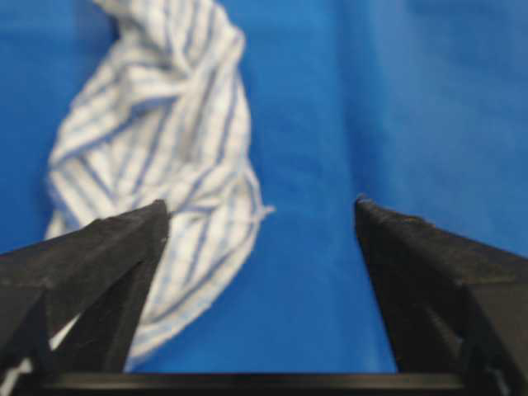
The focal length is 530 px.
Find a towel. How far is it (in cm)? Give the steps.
Position in the image: (157, 140)
Edges: (48, 184), (259, 184)
Span in pixels = 259 - 48 = 211 px
Physical span ~ 13.0 cm
Depth = focal length * physical span / span in pixels = 530 * 13.0 / 211 = 32.7 cm
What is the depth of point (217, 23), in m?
0.345
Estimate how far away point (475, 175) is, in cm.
35.6
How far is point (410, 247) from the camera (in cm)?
11.7
